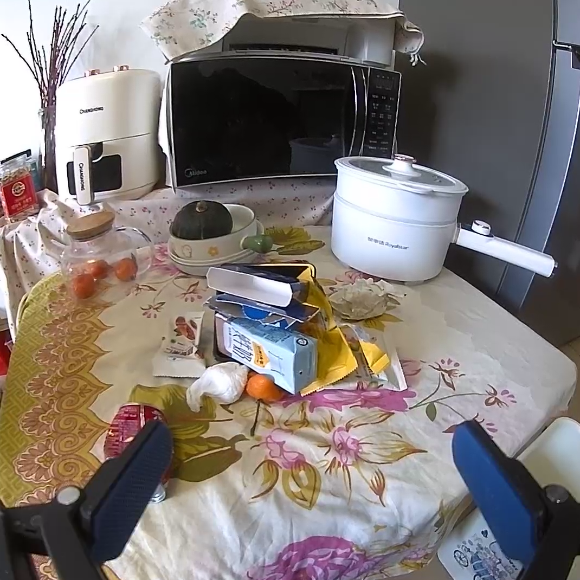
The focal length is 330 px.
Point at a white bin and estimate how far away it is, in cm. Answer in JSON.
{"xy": [565, 466], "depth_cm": 38.7}
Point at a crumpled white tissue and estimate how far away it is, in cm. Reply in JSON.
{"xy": [218, 385], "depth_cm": 32.2}
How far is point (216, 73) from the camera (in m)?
0.42
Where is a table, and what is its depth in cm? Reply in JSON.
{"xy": [489, 336], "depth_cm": 44.9}
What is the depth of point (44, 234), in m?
0.49
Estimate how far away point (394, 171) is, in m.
0.49
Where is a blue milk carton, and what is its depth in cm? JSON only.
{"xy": [272, 352], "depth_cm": 30.5}
